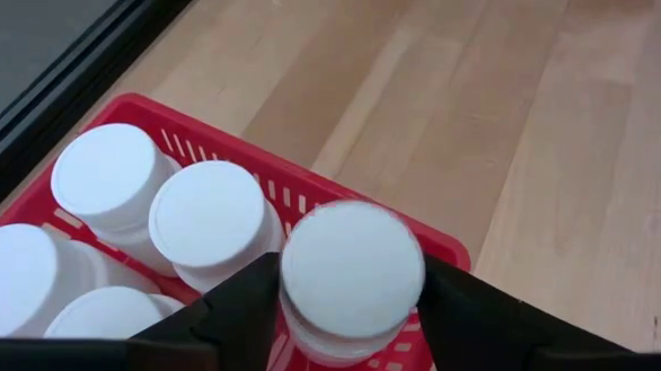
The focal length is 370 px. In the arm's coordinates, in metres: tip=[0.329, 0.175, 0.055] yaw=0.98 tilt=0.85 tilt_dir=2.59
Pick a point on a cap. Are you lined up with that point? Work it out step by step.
Cap: pixel (352, 268)
Going straight down, the gripper lands at: (337, 270)
Gap right in the picture ≈ 0.002 m
Gap up in the picture ≈ -0.007 m
Picture right, in the arm's axes = (cos(yaw), sin(yaw)) = (cos(0.98), sin(0.98)) = (0.557, 0.830)
Picture up, in the arm's axes = (-sin(yaw), cos(yaw)) = (-0.830, 0.557)
Move = gap right × picture right + gap up × picture up = 0.002 × (0.557, 0.830) + (-0.007) × (-0.830, 0.557) = (0.007, -0.002) m
Goal = tip + move = (0.329, 0.175) + (0.007, -0.002) = (0.336, 0.173) m
Length of the move = √(0.007² + (-0.002)²) = 0.007 m
Lined up (within 0.02 m)? 0.007 < 0.02, so yes
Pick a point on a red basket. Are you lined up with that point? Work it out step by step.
Red basket: pixel (311, 193)
Going straight down, the gripper lands at: (337, 270)
Gap right in the picture ≈ -0.008 m
Gap up in the picture ≈ 0.031 m
Picture right, in the arm's axes = (cos(yaw), sin(yaw)) = (cos(0.98), sin(0.98)) = (0.557, 0.830)
Picture up, in the arm's axes = (-sin(yaw), cos(yaw)) = (-0.830, 0.557)
Move = gap right × picture right + gap up × picture up = -0.008 × (0.557, 0.830) + 0.031 × (-0.830, 0.557) = (-0.030, 0.011) m
Goal = tip + move = (0.329, 0.175) + (-0.030, 0.011) = (0.299, 0.186) m
Length of the move = √((-0.030)² + 0.011²) = 0.032 m
Lined up (within 0.02 m)? 0.032 ≥ 0.02, so no
